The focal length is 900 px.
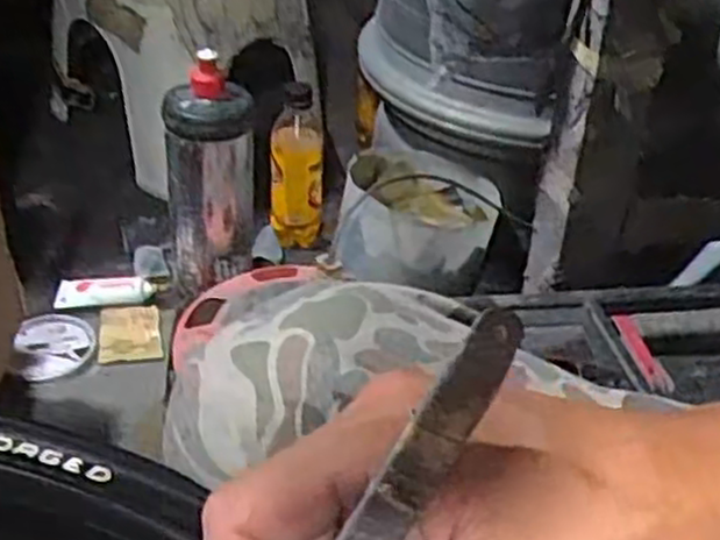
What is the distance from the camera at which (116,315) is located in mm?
871

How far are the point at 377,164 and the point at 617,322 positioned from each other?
33.1cm

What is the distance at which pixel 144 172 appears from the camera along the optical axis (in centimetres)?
104.7

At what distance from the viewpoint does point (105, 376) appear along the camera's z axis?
0.818 m

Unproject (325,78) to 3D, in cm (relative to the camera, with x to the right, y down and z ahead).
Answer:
(-4.4, -24.0, 112.8)

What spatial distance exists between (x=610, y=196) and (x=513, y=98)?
194mm

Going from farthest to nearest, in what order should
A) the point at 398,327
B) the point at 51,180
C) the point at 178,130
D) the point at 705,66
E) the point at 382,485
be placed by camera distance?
the point at 51,180
the point at 705,66
the point at 178,130
the point at 398,327
the point at 382,485

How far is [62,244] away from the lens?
0.958 m

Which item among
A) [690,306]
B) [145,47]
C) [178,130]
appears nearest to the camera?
[690,306]

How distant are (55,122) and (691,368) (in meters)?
0.818

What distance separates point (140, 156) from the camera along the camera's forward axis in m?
1.048

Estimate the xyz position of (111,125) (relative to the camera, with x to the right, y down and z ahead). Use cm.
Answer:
(-30.8, -18.0, 111.8)

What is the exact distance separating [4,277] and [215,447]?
1.532ft

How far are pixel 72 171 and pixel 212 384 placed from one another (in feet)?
2.860

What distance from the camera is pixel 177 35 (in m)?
0.964

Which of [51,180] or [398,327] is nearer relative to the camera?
[398,327]

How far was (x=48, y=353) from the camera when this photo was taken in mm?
828

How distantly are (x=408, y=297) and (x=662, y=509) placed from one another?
14.4 cm

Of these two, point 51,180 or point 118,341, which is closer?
point 118,341

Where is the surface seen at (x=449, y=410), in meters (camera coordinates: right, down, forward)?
(0.020, 0.031, 0.198)

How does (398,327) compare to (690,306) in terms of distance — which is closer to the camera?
(398,327)

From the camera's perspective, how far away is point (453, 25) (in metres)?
0.651

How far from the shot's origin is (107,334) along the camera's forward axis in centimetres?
85.7
